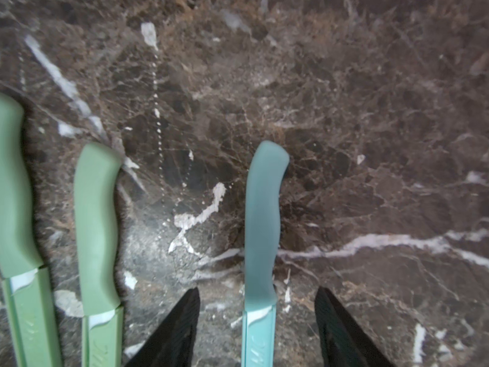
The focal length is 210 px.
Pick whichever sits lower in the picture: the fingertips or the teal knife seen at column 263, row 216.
The fingertips
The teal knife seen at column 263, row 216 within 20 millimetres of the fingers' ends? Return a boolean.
False
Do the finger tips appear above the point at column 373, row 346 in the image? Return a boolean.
True
